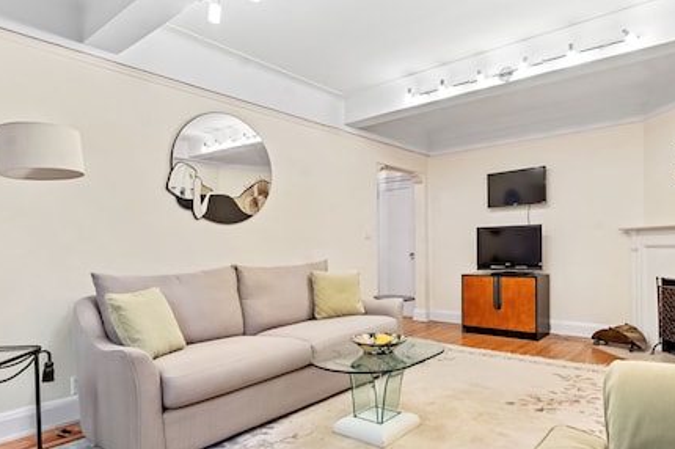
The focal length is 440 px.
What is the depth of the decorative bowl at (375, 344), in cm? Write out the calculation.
Endpoints: (352, 338), (404, 342)
Real span: about 29.9 cm
Apparent span = sqrt((404 - 352)^2 + (342 - 338)^2) = 52 px
Distance = focal length * real span / apparent span = 440 * 29.9 / 52 = 253.0 cm
